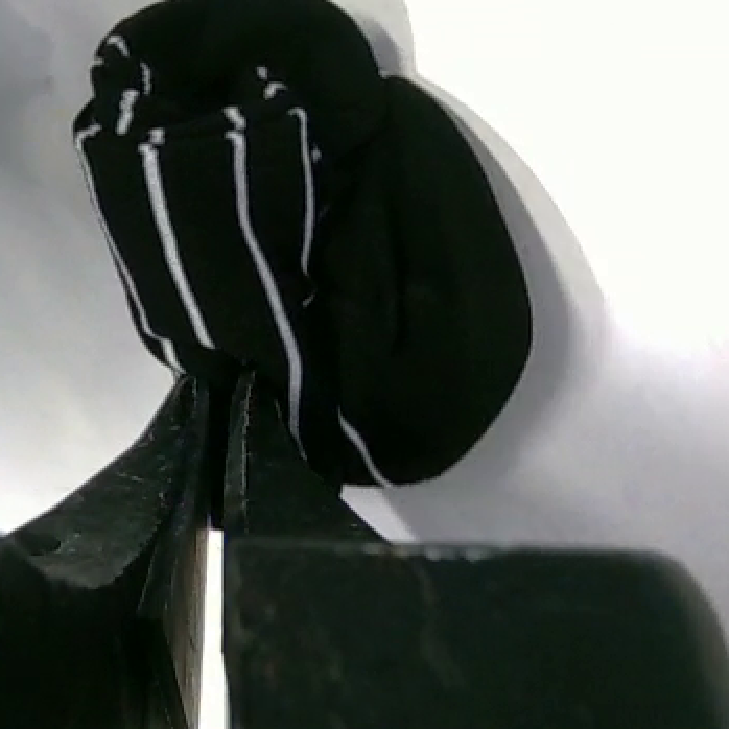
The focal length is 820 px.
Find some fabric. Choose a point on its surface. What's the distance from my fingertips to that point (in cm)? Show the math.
Where the fingertips would meet: pixel (228, 390), depth ~ 14.9 cm
Fabric: pixel (308, 234), depth ~ 12.7 cm
Forward = object depth - fingertip depth = 12.7 - 14.9 = -2.2 cm
Right of the fingertips ~ 1.3 cm
Down from the fingertips ~ -2.7 cm
Distance = sqrt(forward**2 + right**2 + down**2) = sqrt((-2.2)**2 + 1.3**2 + (-2.7)**2) = 3.7 cm
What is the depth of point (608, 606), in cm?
3.2
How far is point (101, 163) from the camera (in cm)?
12.1
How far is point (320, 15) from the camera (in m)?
0.125
